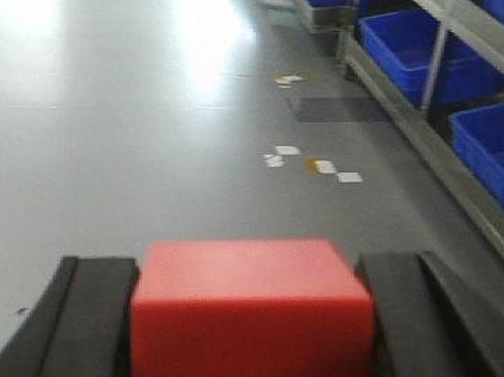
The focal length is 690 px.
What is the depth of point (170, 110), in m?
2.281
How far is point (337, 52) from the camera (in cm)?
269.1
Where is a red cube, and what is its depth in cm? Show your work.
Location: (252, 331)
Opposite edges: (132, 354), (369, 354)
Span in the image = 369 - 132 = 237 px
Physical span: about 3.2 cm
Distance = focal length * physical span / span in the image = 690 * 3.2 / 237 = 9.3 cm
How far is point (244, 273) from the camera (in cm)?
9.8
